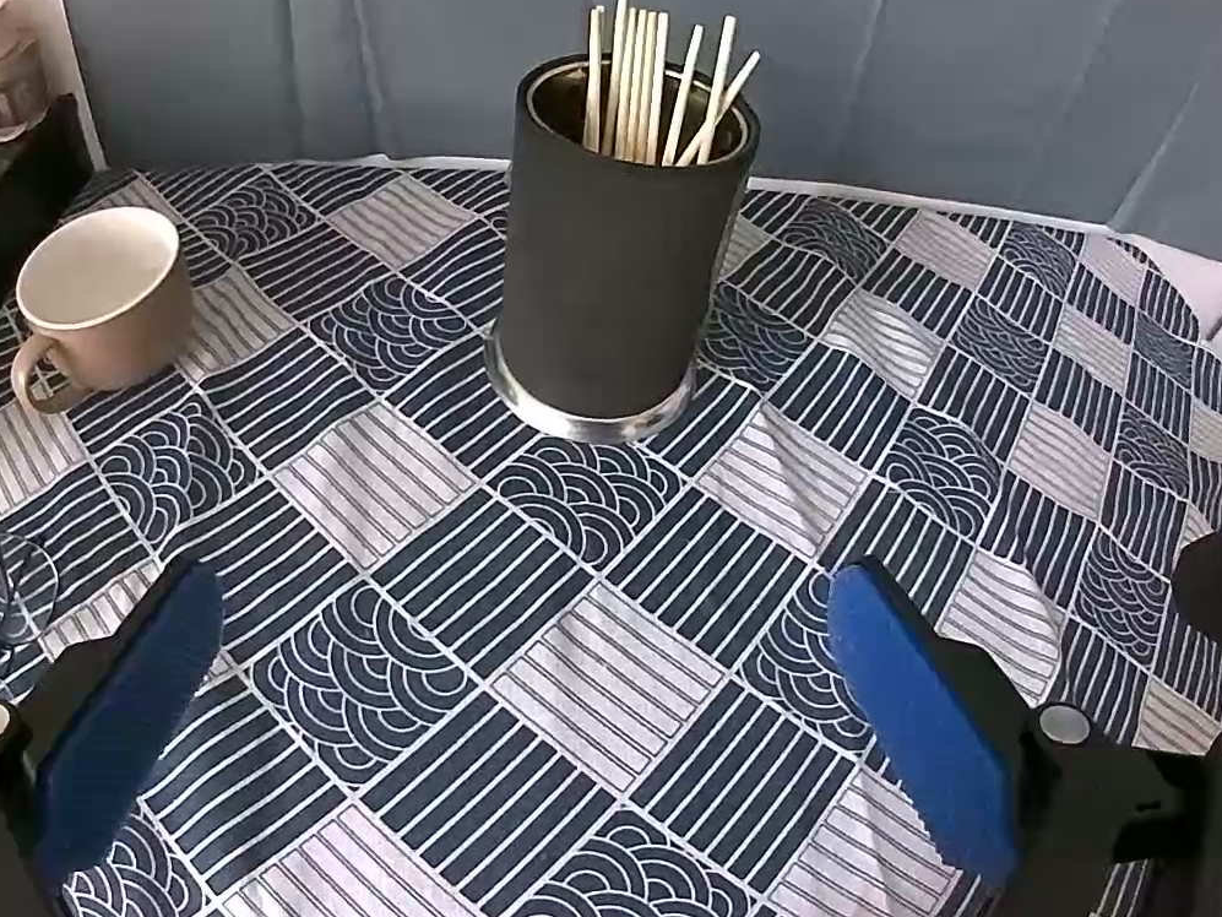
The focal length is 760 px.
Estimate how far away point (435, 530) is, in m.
0.347
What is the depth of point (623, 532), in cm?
35.3
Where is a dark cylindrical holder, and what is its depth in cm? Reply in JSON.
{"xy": [615, 248], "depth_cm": 30.7}
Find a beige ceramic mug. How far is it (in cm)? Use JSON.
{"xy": [104, 292], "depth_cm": 39.0}
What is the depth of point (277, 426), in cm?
38.2
